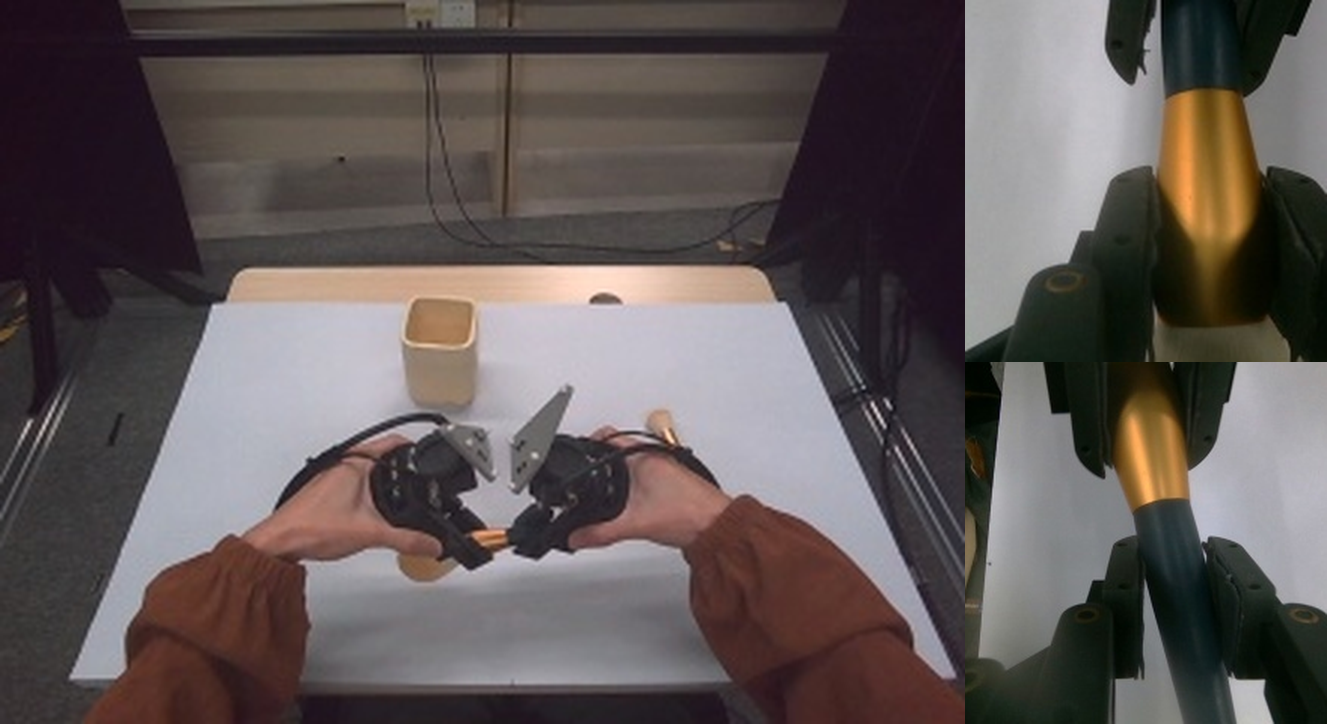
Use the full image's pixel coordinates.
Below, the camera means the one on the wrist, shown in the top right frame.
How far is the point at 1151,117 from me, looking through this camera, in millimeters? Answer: 193mm
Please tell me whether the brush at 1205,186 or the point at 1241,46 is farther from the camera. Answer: the point at 1241,46
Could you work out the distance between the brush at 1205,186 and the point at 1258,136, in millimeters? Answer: 128mm
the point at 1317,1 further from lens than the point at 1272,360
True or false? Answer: true
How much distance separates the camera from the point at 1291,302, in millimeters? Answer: 74mm
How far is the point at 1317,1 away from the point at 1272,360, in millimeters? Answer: 193mm
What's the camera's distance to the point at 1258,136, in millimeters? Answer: 199mm
